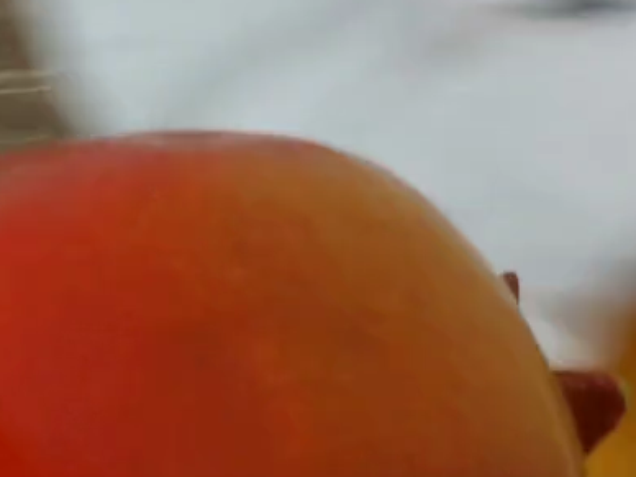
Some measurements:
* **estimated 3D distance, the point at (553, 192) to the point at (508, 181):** 0.3in.
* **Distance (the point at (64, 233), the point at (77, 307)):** 0.3in.
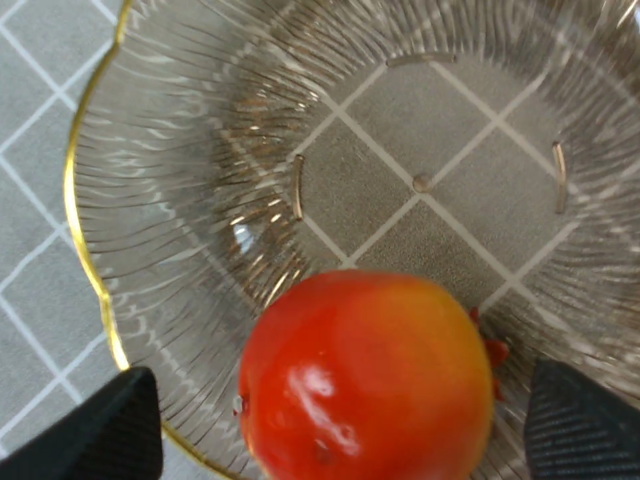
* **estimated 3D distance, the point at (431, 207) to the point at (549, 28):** 3.4in.
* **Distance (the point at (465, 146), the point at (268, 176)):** 3.4in.
